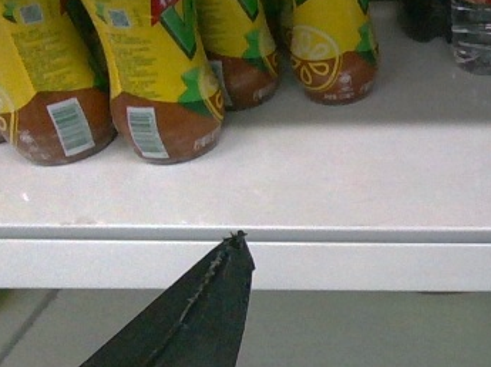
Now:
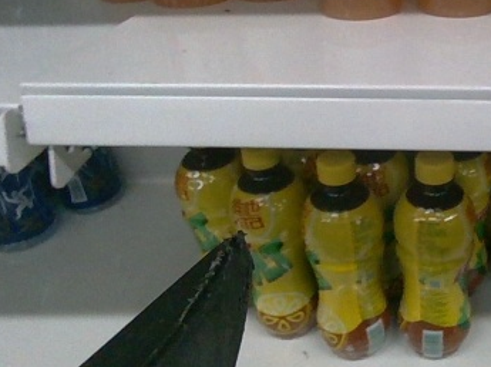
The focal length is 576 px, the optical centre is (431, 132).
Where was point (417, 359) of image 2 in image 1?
[139, 164]
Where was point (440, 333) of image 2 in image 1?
[150, 112]
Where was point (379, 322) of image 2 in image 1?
[72, 102]
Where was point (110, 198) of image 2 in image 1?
out of view
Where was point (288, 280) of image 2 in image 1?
out of view
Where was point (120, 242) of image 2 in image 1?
out of view
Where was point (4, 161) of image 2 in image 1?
out of view
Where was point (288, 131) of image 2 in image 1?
out of view
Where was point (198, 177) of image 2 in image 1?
out of view
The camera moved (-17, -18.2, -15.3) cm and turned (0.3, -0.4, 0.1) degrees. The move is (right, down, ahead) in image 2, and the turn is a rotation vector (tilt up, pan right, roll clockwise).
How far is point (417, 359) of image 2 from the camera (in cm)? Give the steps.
In image 1: (139, 164)
Lens distortion: small
With the camera's turn undone = (139, 164) rotated by (-0.3, 0.4, -0.1) degrees = (144, 167)
Disparity in x = 144 - 417 = -273 px
Pixels from centre = 144 - 431 = -287 px
Depth = (focal length · move right - pixels from centre · move ahead) / disparity = (576 · (-17) - (-287) · (-15.3)) / (-273) = (-9792 - 4391.1) / (-273) = -14183.1 / (-273) = 52.0 cm
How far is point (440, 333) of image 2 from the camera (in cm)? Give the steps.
In image 1: (150, 112)
Lens distortion: small
With the camera's turn undone = (150, 112) rotated by (-0.3, 0.4, -0.1) degrees = (155, 116)
Disparity in x = 155 - 440 = -285 px
Pixels from centre = 155 - 431 = -276 px
Depth = (focal length · move right - pixels from centre · move ahead) / disparity = (576 · (-17) - (-276) · (-15.3)) / (-285) = (-9792 - 4222.8) / (-285) = -14014.8 / (-285) = 49.2 cm
